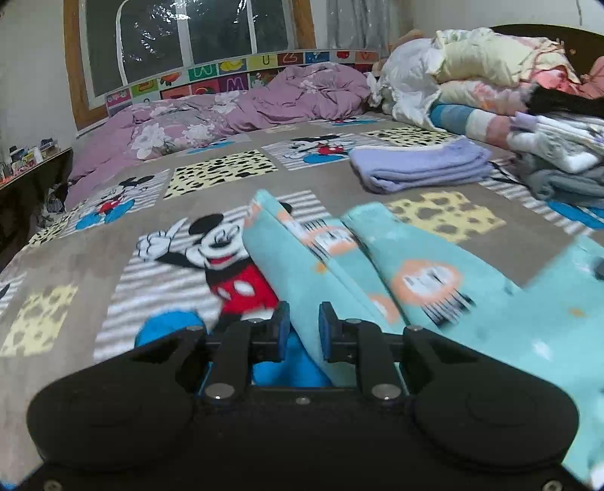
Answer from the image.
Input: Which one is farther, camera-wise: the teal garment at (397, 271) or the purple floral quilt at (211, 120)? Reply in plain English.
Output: Between the purple floral quilt at (211, 120) and the teal garment at (397, 271), the one that lies farther from the camera is the purple floral quilt.
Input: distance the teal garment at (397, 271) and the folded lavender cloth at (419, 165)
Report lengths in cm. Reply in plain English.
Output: The distance from the teal garment at (397, 271) to the folded lavender cloth at (419, 165) is 29.1 cm.
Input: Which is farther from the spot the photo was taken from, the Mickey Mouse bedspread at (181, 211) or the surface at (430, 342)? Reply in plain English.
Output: Between the surface at (430, 342) and the Mickey Mouse bedspread at (181, 211), the one that lies farther from the camera is the Mickey Mouse bedspread at (181, 211).
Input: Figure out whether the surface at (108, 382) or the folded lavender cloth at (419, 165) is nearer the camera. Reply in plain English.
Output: Of the folded lavender cloth at (419, 165) and the surface at (108, 382), nearest the camera position is the surface at (108, 382).
